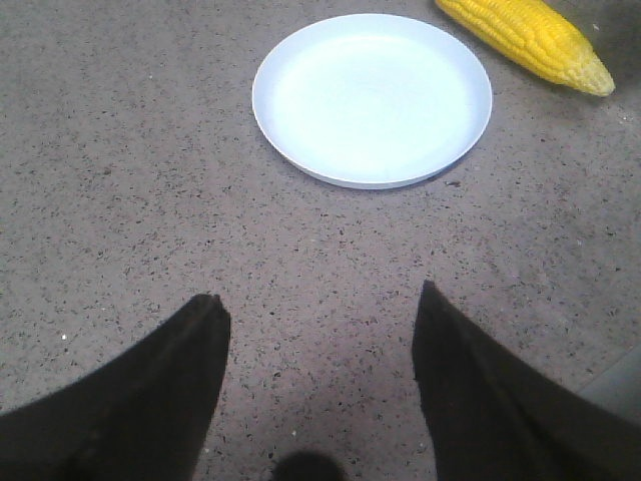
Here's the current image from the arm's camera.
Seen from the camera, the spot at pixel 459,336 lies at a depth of 4 in.
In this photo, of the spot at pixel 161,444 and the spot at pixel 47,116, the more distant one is the spot at pixel 47,116.
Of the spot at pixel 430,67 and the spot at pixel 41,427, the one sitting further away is the spot at pixel 430,67.
